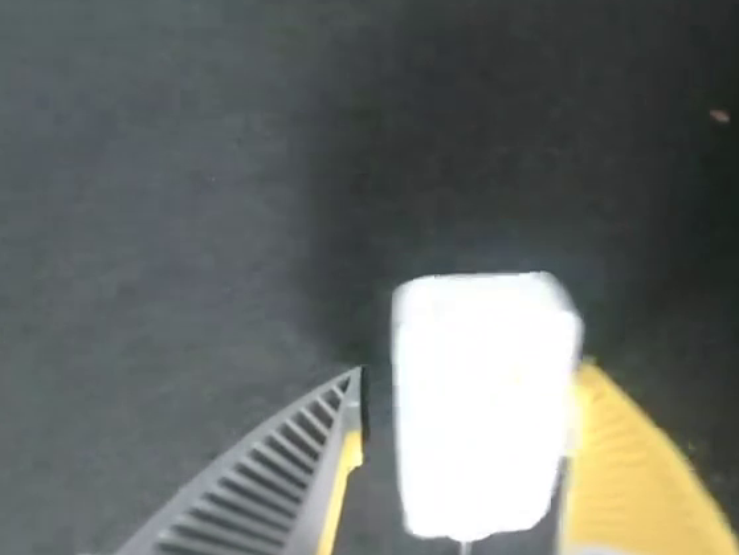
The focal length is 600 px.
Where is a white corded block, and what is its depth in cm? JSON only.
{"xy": [485, 343], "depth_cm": 10.6}
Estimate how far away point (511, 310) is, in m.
0.107
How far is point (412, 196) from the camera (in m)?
0.106
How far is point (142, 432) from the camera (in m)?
0.129
